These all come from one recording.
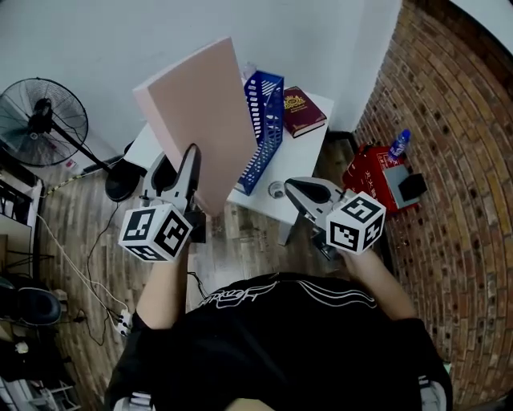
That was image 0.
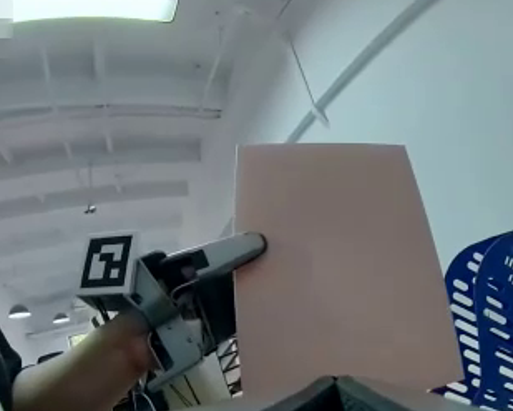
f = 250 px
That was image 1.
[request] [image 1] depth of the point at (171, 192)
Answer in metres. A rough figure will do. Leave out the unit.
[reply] 4.18
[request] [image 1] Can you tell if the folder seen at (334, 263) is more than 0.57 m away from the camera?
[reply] no
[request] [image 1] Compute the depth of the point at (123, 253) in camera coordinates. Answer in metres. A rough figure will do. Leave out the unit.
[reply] 0.25
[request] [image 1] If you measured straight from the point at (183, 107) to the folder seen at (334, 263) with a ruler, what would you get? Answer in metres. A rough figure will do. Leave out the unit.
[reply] 3.14
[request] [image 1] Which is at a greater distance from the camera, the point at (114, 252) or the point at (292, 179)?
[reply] point at (292, 179)
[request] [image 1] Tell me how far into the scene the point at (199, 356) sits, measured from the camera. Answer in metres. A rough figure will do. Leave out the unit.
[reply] 0.22
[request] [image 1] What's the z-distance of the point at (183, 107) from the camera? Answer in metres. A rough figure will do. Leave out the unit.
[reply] 2.99
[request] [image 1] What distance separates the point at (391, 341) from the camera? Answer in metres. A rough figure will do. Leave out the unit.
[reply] 0.19
